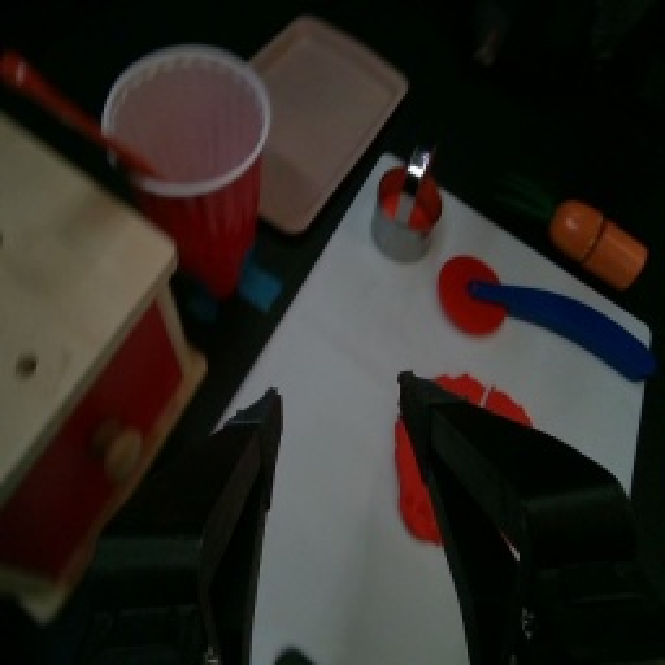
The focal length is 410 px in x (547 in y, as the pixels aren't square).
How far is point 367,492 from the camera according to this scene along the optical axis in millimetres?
250

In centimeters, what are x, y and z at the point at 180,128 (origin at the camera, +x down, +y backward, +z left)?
(-9.9, -25.9, 9.8)

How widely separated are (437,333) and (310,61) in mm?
242

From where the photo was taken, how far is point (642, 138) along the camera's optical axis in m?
0.39

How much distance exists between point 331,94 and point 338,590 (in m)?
0.31

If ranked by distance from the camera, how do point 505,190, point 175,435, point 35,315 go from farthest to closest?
point 505,190 > point 175,435 > point 35,315

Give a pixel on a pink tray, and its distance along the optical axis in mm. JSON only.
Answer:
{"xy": [326, 105], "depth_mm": 370}

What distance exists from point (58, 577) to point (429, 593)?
0.20 m

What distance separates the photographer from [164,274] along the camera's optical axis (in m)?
0.19

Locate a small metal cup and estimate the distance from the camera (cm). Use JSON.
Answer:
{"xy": [403, 209], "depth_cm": 28.0}

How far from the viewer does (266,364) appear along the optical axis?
0.27 m

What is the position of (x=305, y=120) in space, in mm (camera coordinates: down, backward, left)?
(-143, -361, 26)

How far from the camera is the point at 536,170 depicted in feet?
1.19

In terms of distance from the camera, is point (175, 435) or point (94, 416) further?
point (175, 435)

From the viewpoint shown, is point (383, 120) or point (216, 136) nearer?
point (216, 136)

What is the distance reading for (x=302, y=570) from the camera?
0.23 meters

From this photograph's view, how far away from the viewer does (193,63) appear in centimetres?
24.3

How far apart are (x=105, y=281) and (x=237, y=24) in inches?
12.21

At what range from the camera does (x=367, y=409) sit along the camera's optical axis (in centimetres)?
26.9
